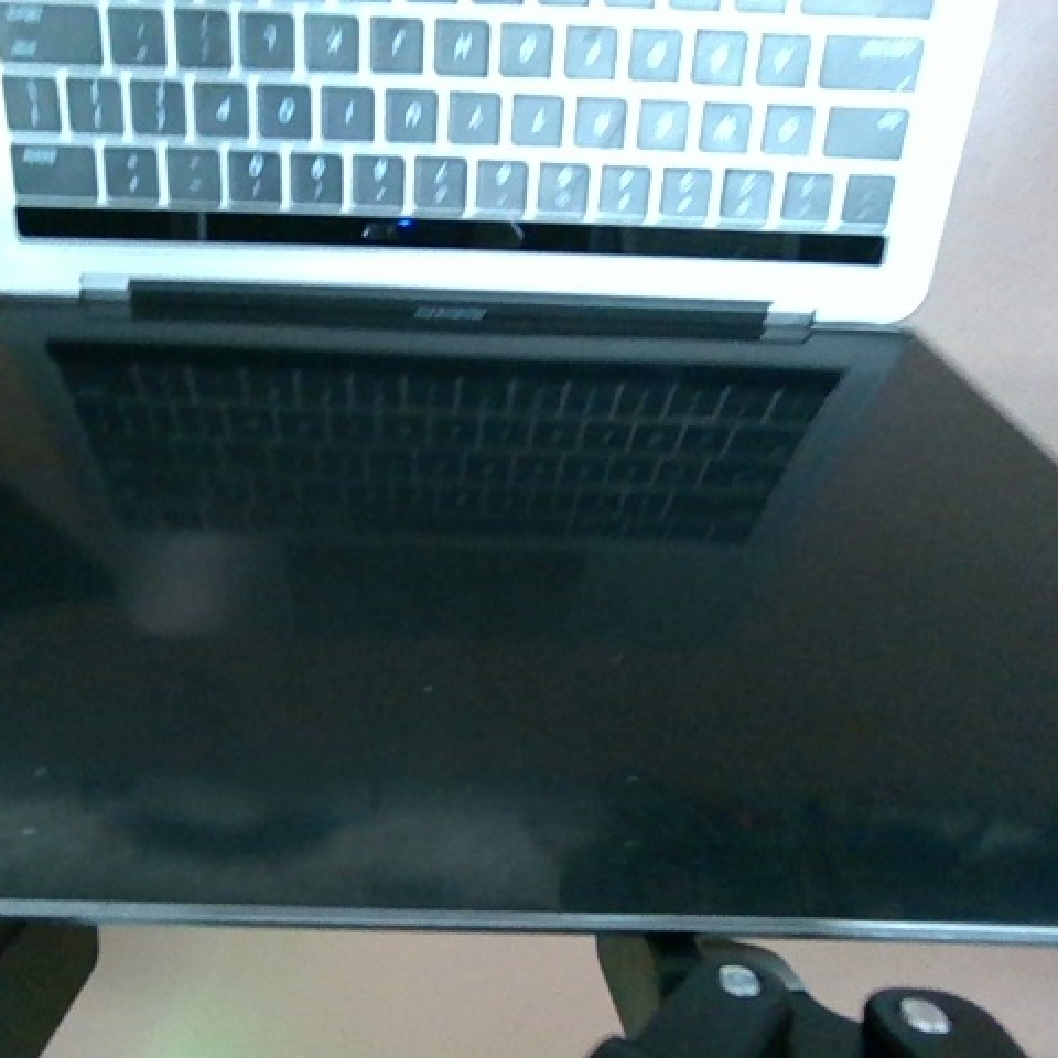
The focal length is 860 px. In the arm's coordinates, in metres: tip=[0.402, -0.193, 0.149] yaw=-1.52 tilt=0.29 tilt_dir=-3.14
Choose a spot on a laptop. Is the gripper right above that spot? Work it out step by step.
Laptop: pixel (452, 164)
Spot straight below the gripper: (378, 557)
Error right in the picture ≈ 0.027 m
Error up in the picture ≈ 0.129 m
Picture right, in the arm's axes = (cos(yaw), sin(yaw)) = (cos(-1.52), sin(-1.52)) = (0.051, -0.999)
Picture up, in the arm's axes = (-sin(yaw), cos(yaw)) = (0.999, 0.051)
Move = error right × picture right + error up × picture up = 0.027 × (0.051, -0.999) + 0.129 × (0.999, 0.051) = (0.130, -0.020) m
Goal = tip + move = (0.402, -0.193) + (0.130, -0.020) = (0.532, -0.213) m
Distance to move = √(0.130² + (-0.020)²) = 0.132 m
Lined up (within 0.02 m)? 0.132 ≥ 0.02, so no
